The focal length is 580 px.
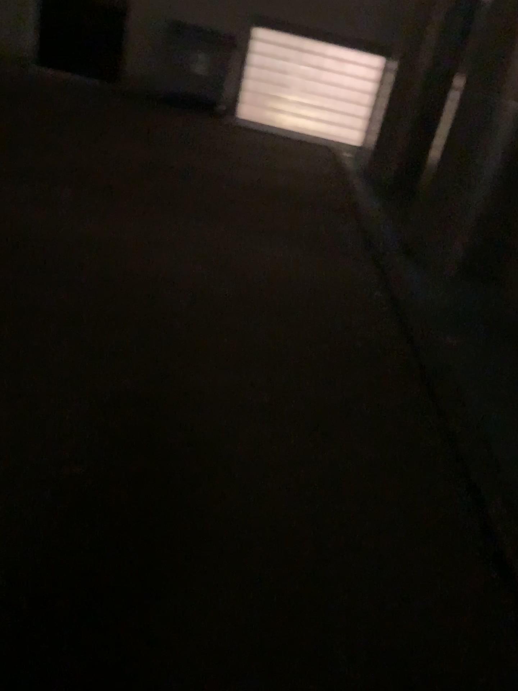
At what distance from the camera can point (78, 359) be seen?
8.75ft

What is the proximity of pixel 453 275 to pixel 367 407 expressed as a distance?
7.57 ft

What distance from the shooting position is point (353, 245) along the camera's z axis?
16.3 ft

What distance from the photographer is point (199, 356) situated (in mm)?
2891

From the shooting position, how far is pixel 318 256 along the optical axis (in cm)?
458

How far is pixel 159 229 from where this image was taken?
4473mm

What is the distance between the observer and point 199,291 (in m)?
3.60

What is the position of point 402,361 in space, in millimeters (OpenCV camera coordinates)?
(793, 130, 3193)

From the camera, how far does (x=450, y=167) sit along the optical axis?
14.9ft

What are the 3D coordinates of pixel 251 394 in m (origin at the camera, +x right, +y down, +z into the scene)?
(-0.03, 0.26, 2.67)

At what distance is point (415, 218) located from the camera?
4.92m

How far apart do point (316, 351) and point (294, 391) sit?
0.46 meters

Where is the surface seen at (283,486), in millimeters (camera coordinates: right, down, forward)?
(93, 547, 2146)

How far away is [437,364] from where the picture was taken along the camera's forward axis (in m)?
3.22

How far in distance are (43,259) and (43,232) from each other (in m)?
0.48
